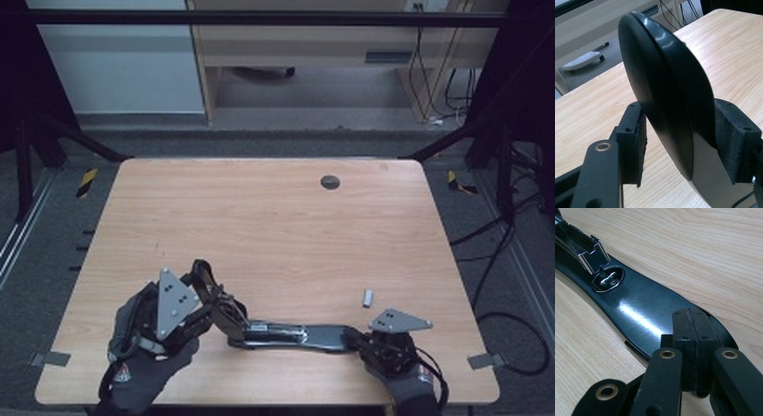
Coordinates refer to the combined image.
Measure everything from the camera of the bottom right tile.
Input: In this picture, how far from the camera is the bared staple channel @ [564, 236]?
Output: 6.0 in
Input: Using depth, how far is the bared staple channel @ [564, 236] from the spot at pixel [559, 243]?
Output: 0.3 in
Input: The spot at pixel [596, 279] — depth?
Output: 6.0 in
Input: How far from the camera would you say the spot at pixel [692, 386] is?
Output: 3.0 in
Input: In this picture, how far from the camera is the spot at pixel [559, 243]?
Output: 6.0 in
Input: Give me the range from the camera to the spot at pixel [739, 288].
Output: 5.6 in
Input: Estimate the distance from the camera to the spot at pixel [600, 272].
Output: 6.0 in
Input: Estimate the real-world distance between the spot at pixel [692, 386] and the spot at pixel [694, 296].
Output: 3.3 in
